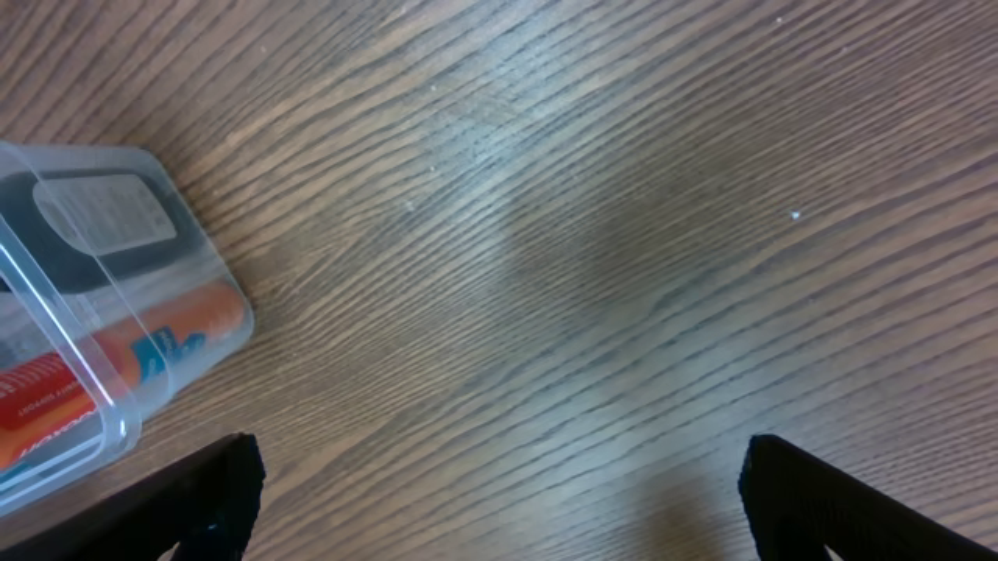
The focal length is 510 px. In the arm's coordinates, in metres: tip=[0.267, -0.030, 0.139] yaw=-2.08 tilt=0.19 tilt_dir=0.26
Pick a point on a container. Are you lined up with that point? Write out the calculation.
Container: at (127, 312)
Where the gripper would land: (538, 262)
Gap right in the image ≈ -0.154 m
Gap up in the image ≈ -0.008 m
Image right, in the arm's axes = (cos(yaw), sin(yaw)) = (cos(-2.08), sin(-2.08)) = (-0.487, -0.873)
Image up, in the arm's axes = (-sin(yaw), cos(yaw)) = (0.873, -0.487)
Move = gap right · image right + gap up · image up = -0.154 · (-0.487, -0.873) + (-0.008) · (0.873, -0.487) = (0.068, 0.138) m
New position = tip + move = (0.267, -0.030) + (0.068, 0.138) = (0.335, 0.108) m
Length of the move = √(0.068² + 0.138²) = 0.154 m
Lined up (within 0.02 m)? 0.154 ≥ 0.02, so no
